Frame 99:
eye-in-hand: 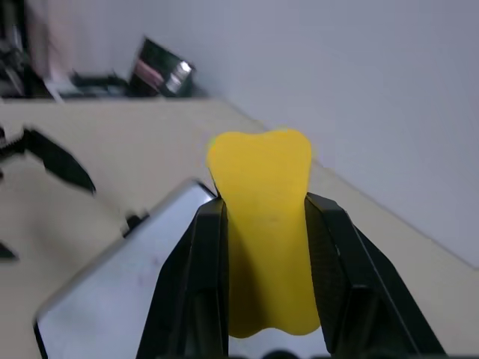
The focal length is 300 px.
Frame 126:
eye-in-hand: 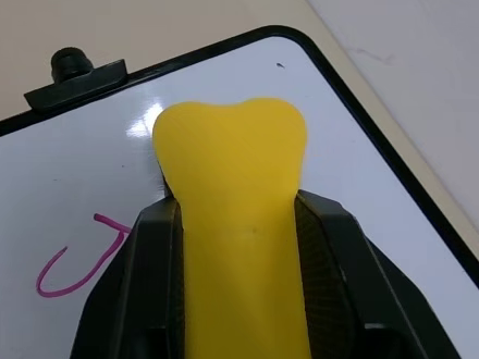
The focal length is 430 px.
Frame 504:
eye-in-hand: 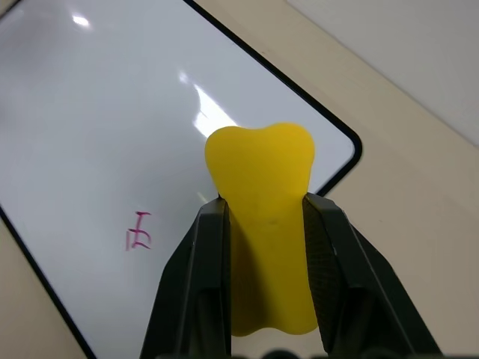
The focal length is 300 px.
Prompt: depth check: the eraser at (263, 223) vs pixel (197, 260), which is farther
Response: eraser at (263, 223)

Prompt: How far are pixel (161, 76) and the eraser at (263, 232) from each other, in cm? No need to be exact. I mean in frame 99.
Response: 90

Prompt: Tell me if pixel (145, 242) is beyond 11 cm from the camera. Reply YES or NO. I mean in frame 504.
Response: YES

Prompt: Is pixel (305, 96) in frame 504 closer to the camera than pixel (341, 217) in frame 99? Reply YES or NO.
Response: NO

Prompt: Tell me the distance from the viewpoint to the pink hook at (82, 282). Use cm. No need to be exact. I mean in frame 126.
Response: 10

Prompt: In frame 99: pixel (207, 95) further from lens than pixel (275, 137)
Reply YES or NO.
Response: YES

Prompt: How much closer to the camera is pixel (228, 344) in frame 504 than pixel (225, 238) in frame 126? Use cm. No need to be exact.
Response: 2

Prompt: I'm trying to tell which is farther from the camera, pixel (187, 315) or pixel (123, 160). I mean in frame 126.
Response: pixel (123, 160)

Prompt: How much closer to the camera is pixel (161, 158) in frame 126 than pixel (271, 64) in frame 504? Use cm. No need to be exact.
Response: 10

